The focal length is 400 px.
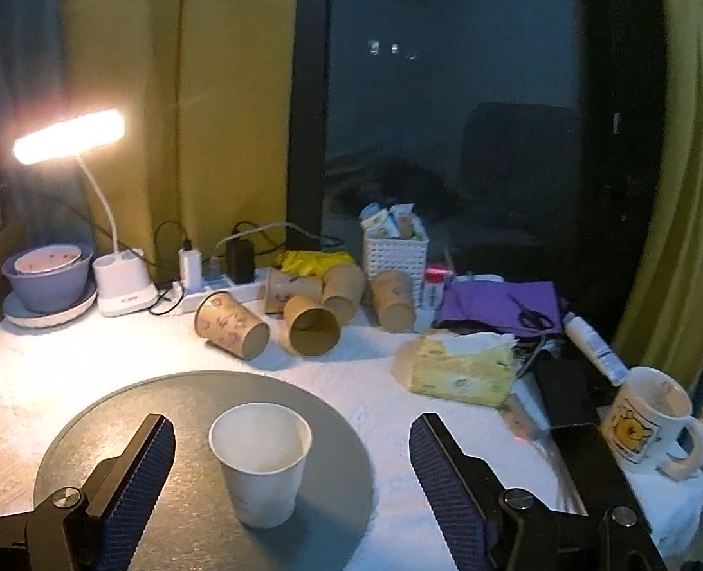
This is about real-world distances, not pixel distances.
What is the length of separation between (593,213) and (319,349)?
918 mm

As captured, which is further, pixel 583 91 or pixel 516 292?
pixel 583 91

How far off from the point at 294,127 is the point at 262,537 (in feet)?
2.01

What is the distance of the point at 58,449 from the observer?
28.6 centimetres

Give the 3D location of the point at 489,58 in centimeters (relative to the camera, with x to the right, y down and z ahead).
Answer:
(32.2, -50.3, 74.3)

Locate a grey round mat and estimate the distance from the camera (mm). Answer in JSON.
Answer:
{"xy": [94, 436], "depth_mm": 314}

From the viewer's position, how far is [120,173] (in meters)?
0.52

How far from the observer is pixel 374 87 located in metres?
0.68

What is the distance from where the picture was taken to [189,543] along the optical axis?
23.6 cm

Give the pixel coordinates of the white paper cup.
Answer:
(260, 463)

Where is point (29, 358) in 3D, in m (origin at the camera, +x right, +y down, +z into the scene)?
(-0.435, 0.094, 0.402)

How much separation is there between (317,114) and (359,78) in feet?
0.36

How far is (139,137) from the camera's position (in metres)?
0.51

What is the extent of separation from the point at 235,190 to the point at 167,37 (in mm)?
283

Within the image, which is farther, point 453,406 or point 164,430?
point 453,406

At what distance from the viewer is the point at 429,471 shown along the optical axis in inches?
3.91

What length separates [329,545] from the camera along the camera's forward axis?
25.5 centimetres

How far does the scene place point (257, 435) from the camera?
28.2 cm

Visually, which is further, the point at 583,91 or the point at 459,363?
the point at 583,91
